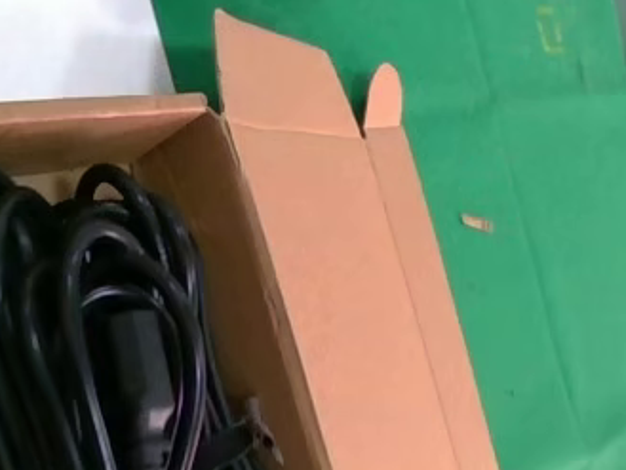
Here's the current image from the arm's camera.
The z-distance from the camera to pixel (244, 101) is 295 mm.
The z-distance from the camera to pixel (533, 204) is 581 mm.
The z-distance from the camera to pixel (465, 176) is 518 mm.
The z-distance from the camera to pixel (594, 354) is 606 mm.
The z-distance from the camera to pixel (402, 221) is 447 mm.
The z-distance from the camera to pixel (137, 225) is 245 mm.
